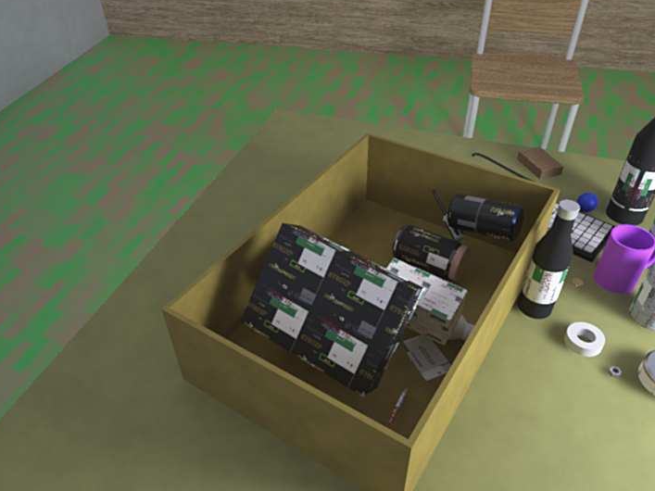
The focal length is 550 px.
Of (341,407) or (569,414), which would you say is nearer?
(341,407)

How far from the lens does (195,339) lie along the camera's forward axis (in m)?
0.785

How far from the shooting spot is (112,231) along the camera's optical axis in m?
2.309

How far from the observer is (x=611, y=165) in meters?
1.370

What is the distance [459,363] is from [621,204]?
0.687 m

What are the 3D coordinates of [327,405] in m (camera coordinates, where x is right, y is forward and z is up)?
(0.000, 0.676, -0.197)

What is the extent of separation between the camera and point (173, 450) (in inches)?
31.69

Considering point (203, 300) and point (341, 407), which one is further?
point (203, 300)

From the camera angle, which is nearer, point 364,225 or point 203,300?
point 203,300

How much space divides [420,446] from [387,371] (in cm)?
23.7

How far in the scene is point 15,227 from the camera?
233.7 cm

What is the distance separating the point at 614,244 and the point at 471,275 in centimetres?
25.5

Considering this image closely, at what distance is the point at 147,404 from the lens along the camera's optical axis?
0.865 metres

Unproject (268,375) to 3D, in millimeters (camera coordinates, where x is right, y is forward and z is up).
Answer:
(-78, 721, -172)

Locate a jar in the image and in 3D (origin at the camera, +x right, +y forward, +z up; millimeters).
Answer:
[431,252], at (195, 1036, -13)

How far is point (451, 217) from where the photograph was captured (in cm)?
101.5

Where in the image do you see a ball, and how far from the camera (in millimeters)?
[587,202], 1200 millimeters

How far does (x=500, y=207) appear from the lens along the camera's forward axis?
38.42 inches

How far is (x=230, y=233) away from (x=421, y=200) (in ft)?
1.377

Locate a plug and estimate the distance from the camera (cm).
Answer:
(398, 405), 84.6 cm
